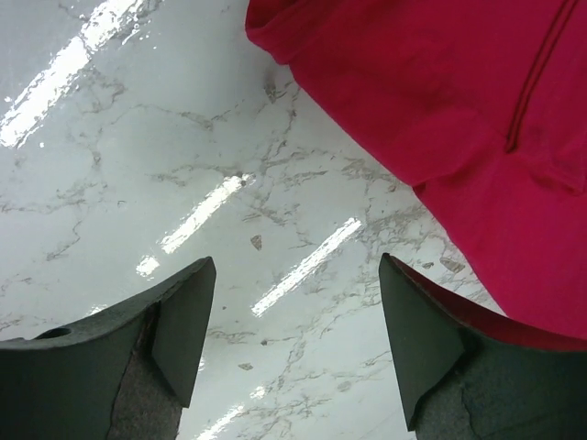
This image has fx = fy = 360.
Operator: The cloth at (461, 92) sits on which side of the fingers, left or right? Use a full sentence.
Robot: Aligning the TCP with the cloth at (461, 92) requires a shift to the right.
Operator: Report the distance the cloth at (461, 92) lies ahead of the fingertips along the gripper's heading. I need it in metres. Use a full sentence.
Robot: The approach depth from the fingertips to the cloth at (461, 92) is about 0.101 m.
